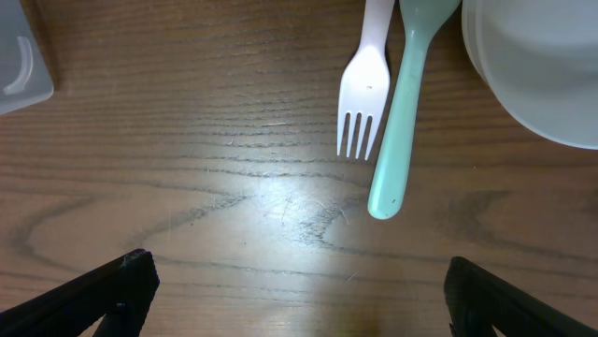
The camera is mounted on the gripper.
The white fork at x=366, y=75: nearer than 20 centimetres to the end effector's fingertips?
yes

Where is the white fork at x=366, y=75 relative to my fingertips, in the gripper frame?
3.6 centimetres to the right, 4.9 centimetres up and 9.0 centimetres forward

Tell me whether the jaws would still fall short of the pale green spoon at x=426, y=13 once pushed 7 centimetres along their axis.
yes

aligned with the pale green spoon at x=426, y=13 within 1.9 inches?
no

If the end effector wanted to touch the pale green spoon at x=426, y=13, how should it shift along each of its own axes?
6.2 centimetres to the right, 7.8 centimetres up and 9.0 centimetres forward

